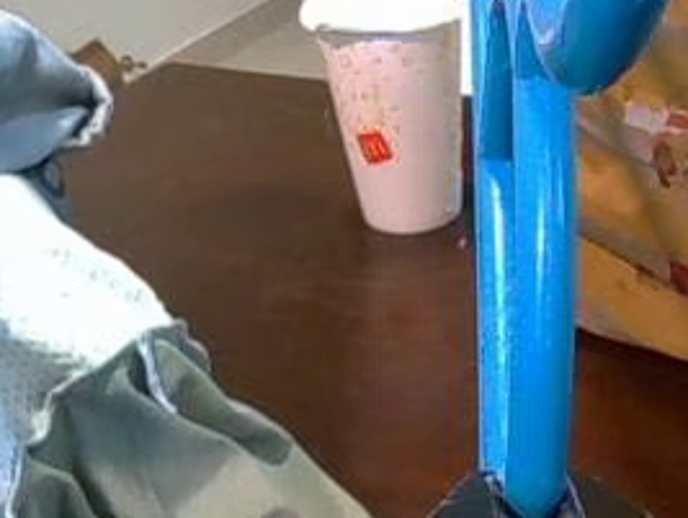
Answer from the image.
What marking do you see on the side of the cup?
It has a small red square logo, with faint speckles above it.
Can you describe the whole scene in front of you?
A pale paper cup with a white top stands on a dark brown table, with a brown paper bag or wrapping to its right. Crumpled fabric in light blue, white and grey-green fills the left side. A glossy blue upright piece rises in the foreground on the right.
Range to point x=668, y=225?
approx. 37.0 centimetres
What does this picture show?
It shows a paper cup on a dark table, with crumpled fabric on one side and a blue upright piece and brown paper on the other.
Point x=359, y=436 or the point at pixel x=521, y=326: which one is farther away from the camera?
point x=359, y=436
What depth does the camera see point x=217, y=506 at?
approx. 32.8 centimetres
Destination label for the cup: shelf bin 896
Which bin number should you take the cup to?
Bin 896
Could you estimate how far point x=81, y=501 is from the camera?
approx. 30.2 centimetres
